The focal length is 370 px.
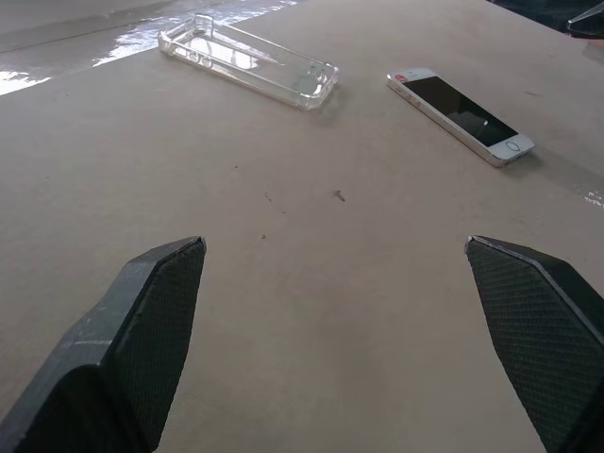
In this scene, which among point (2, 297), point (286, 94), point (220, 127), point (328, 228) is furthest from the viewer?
point (286, 94)

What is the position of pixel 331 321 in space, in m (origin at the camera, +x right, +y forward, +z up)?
(0.011, 0.145, -0.036)

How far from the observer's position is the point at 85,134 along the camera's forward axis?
0.186 metres

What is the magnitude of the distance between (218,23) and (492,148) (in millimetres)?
236

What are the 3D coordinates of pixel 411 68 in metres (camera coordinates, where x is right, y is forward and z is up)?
(0.092, 0.313, 0.135)

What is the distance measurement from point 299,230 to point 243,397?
8.1 centimetres

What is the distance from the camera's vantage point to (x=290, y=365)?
128 millimetres

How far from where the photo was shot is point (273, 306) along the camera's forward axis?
14.5 centimetres

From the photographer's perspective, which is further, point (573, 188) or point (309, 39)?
point (309, 39)

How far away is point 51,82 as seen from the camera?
0.687 ft

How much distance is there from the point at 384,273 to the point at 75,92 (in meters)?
0.196

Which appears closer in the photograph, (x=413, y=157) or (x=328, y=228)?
(x=328, y=228)

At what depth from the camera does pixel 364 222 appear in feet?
0.616

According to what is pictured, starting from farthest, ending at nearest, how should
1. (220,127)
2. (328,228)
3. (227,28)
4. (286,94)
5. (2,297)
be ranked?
1. (227,28)
2. (286,94)
3. (220,127)
4. (328,228)
5. (2,297)

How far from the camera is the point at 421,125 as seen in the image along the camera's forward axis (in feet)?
0.876

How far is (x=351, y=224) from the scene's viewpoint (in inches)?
7.28

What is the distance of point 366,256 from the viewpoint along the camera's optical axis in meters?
0.173

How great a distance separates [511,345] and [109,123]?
205mm

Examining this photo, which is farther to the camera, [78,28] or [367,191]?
[78,28]

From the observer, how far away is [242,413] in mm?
111

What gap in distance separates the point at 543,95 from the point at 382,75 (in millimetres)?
166

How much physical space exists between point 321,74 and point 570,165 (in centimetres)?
19.5

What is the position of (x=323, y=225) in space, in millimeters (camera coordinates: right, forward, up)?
(10, 181, 1)
